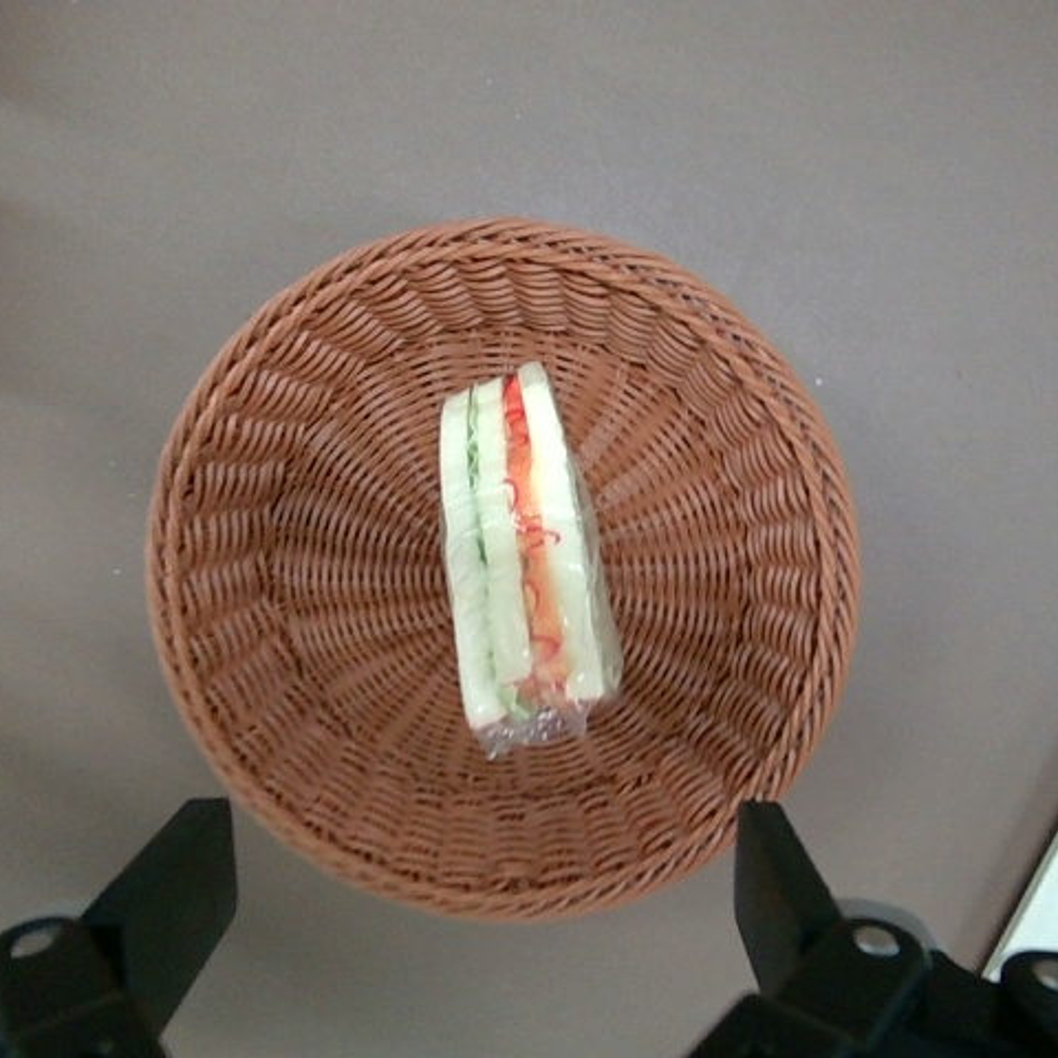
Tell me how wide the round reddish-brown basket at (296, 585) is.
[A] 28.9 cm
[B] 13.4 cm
[A]

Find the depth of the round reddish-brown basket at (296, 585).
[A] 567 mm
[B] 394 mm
[B]

